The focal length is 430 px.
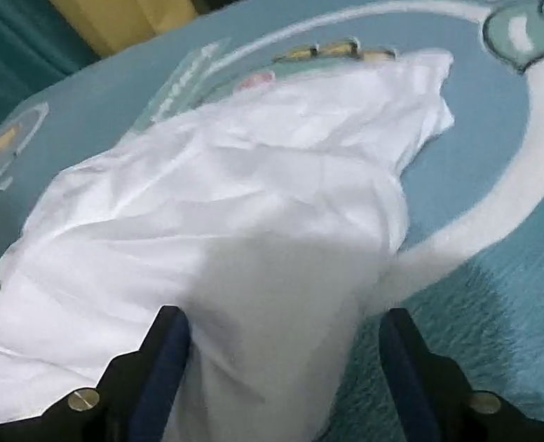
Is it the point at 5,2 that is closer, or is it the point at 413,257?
the point at 413,257

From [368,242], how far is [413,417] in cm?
8.1

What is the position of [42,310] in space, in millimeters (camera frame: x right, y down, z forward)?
(-100, 39, 166)

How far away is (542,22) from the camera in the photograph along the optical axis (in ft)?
0.704

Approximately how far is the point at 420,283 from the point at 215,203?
0.281 ft

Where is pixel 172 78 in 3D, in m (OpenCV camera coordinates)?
(-0.109, -0.154, 0.440)

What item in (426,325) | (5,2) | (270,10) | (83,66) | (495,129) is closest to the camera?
(426,325)

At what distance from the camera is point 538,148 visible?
0.525 ft

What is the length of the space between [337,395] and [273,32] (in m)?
0.357

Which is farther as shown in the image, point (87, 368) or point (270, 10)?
point (270, 10)

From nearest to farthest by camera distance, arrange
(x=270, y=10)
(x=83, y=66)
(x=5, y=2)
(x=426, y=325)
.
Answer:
(x=426, y=325) < (x=270, y=10) < (x=5, y=2) < (x=83, y=66)

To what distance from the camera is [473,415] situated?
0.229 ft

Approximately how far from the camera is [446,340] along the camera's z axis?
12.9 cm

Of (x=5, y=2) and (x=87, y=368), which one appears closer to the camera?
(x=87, y=368)

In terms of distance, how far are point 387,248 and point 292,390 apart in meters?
0.065

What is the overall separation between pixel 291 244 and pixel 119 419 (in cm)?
9.0

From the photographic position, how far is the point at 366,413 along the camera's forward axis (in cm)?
12.5

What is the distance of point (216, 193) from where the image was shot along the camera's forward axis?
0.178 m

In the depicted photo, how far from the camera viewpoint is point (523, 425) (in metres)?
0.064

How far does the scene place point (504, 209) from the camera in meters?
0.149

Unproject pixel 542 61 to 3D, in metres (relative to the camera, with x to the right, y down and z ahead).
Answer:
(0.149, -0.087, 0.192)

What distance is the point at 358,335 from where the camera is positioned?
147 millimetres

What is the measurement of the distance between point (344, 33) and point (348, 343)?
26.9 centimetres
